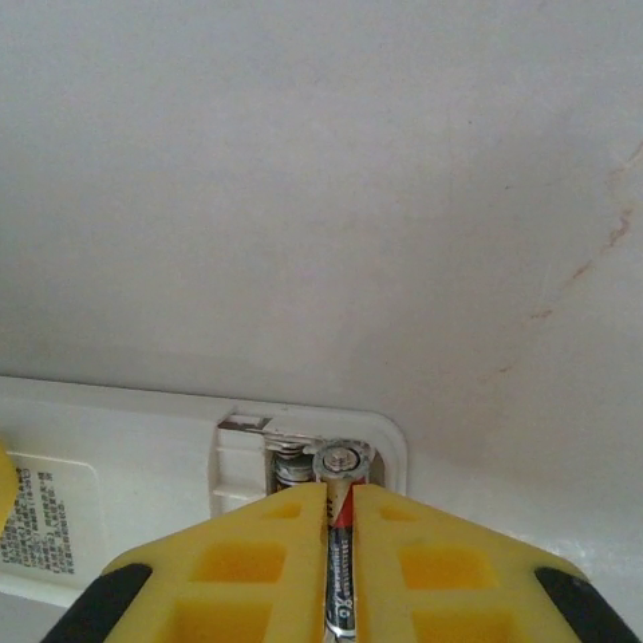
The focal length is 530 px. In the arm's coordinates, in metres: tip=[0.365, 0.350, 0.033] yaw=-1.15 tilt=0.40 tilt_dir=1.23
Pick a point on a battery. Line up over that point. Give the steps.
Battery: pixel (339, 563)
Going straight down, the gripper lands at: (357, 484)
Error right in the image ~ 0.000 m
Error up in the image ~ -0.011 m
Image right, in the arm's axes = (cos(yaw), sin(yaw)) = (cos(-1.15), sin(-1.15)) = (0.408, -0.913)
Image up, in the arm's axes = (-sin(yaw), cos(yaw)) = (0.913, 0.408)
Move = error right * image right + error up * image up = 0.000 * (0.408, -0.913) + (-0.011) * (0.913, 0.408) = (-0.010, -0.004) m
Goal = tip + move = (0.365, 0.350) + (-0.010, -0.004) = (0.355, 0.346) m
Length of the move = sqrt((-0.010)**2 + (-0.004)**2) = 0.011 m
Already lined up (within 0.02 m)? 0.011 < 0.02, so yes
